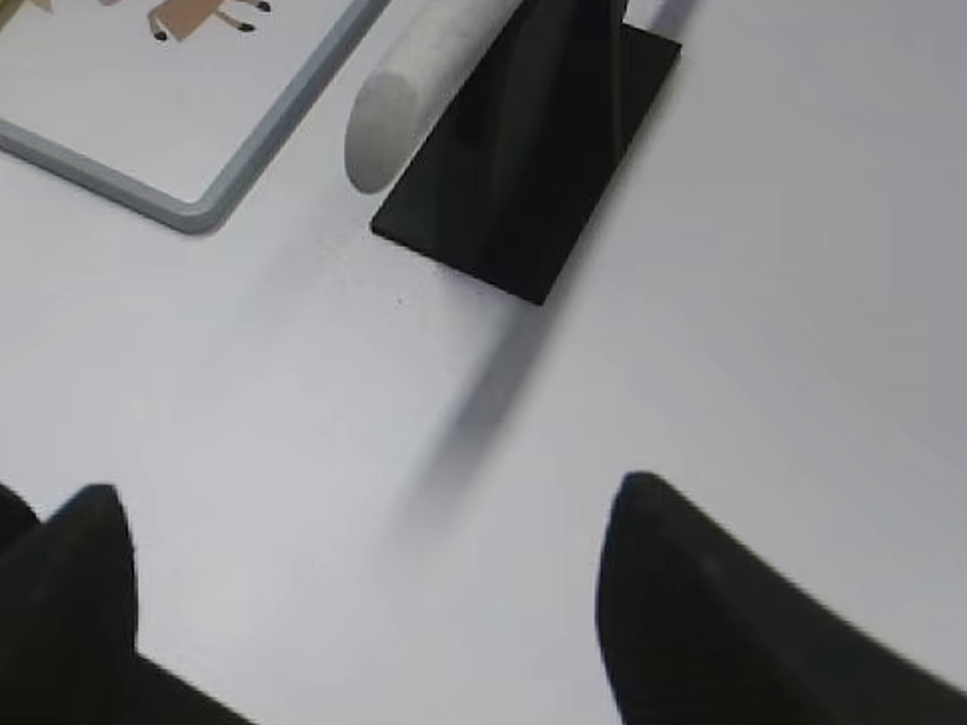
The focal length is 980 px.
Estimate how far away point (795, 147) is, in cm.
41.9
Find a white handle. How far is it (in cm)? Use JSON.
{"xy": [449, 35], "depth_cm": 24.8}
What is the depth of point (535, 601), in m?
0.329
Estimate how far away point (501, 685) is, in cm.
31.6
